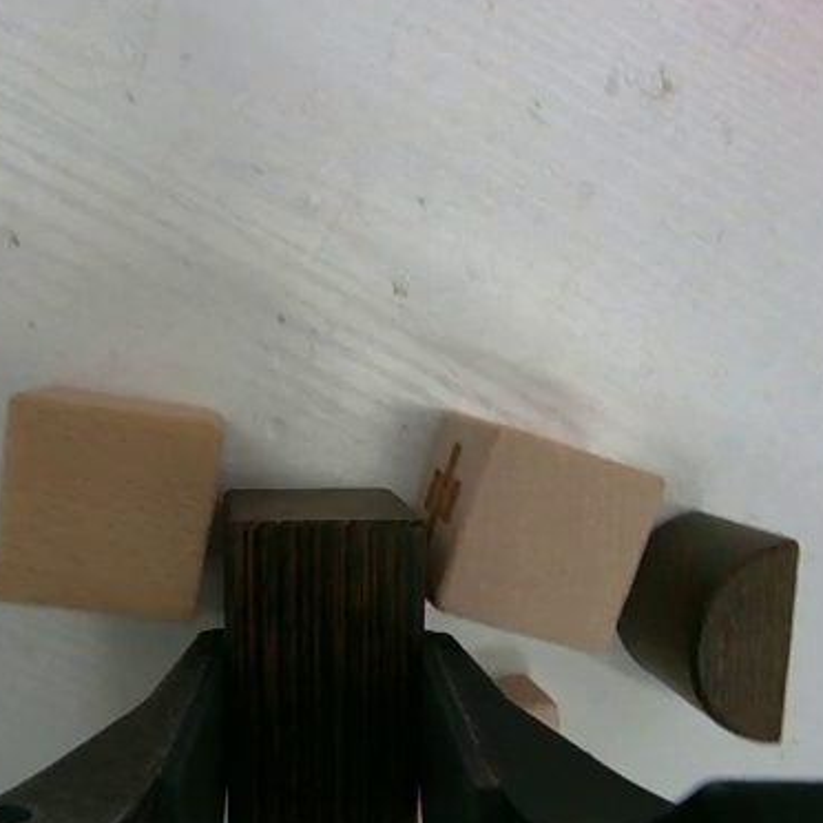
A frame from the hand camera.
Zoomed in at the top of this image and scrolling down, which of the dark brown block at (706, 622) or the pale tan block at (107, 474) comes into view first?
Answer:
the pale tan block
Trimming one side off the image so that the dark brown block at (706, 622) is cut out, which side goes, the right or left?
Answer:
right
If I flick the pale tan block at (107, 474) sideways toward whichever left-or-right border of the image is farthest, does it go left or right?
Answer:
right
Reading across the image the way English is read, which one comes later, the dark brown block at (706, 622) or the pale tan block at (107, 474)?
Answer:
the dark brown block
